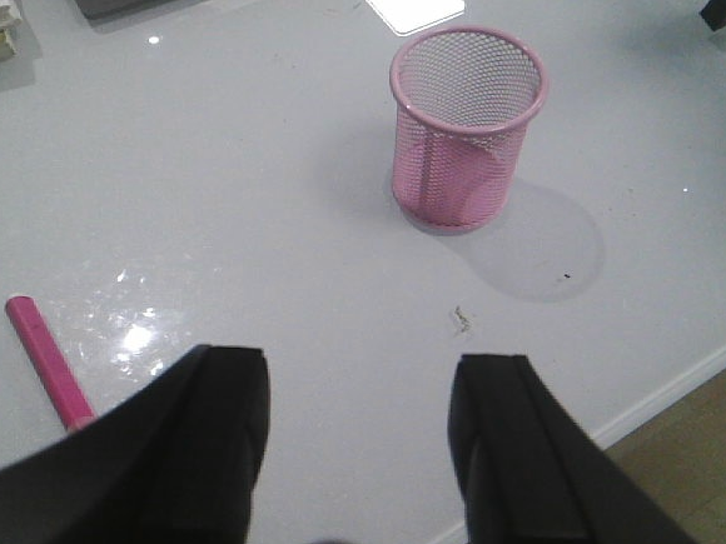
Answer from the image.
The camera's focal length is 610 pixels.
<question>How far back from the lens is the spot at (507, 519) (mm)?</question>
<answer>Roughly 76 millimetres.</answer>
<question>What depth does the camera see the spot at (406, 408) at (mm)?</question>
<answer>Roughly 351 millimetres.</answer>
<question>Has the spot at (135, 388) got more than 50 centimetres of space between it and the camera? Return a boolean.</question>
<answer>False</answer>
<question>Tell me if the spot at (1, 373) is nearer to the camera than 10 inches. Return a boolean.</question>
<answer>False</answer>
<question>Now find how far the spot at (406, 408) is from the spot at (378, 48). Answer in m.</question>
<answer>Roughly 0.303 metres.</answer>
